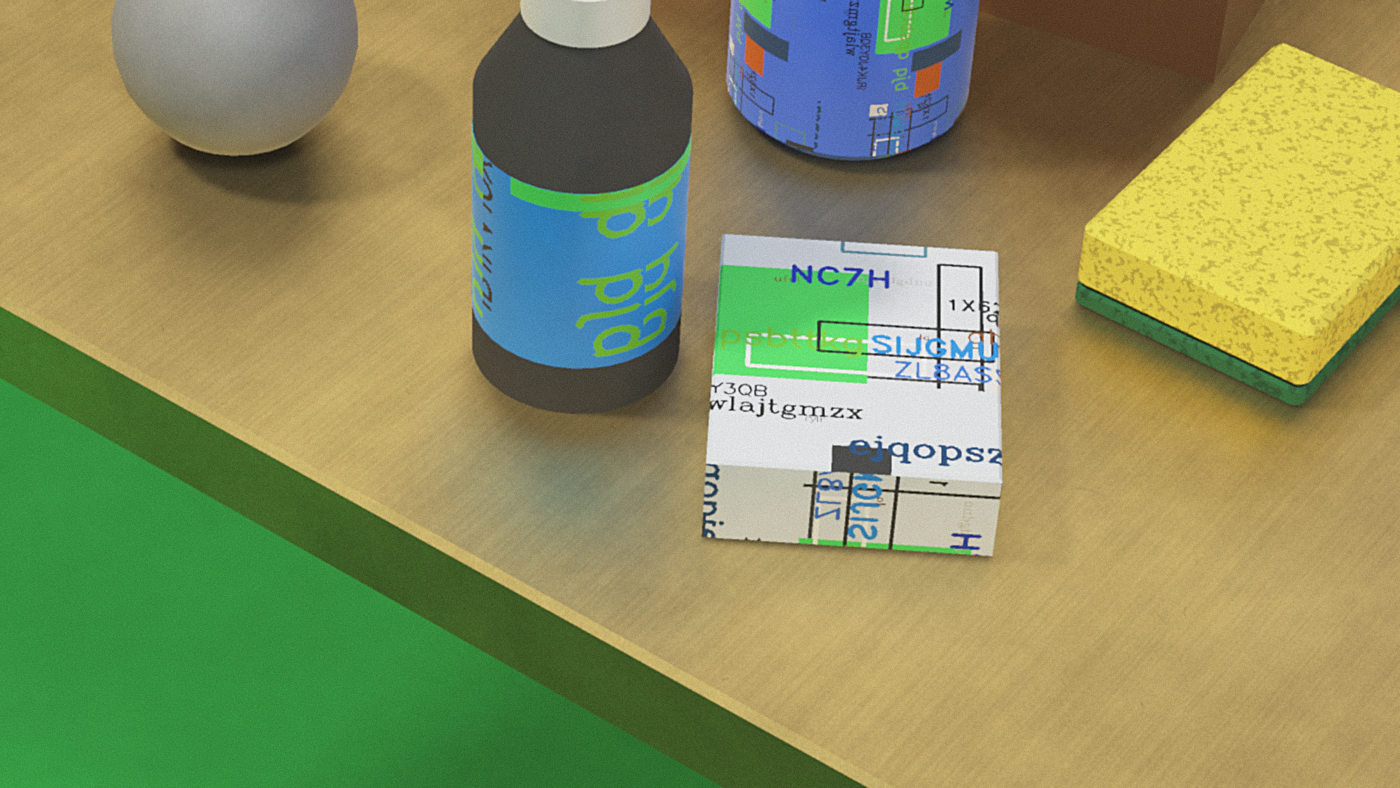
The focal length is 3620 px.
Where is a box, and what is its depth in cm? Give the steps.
Pixel: (855, 396)
Edges: (712, 385), (1000, 404)
Apparent size = √((1000 - 712)² + (404 - 385)²) = 289 px
Physical size ≈ 6.9 cm
Distance from the camera = focal length · physical size / apparent size = 3620 · 6.9 / 289 = 86.4 cm
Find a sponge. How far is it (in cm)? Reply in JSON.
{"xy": [1261, 228], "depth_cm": 91.3}
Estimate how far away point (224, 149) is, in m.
0.94
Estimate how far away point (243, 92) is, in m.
0.92
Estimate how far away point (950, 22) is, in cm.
94.2
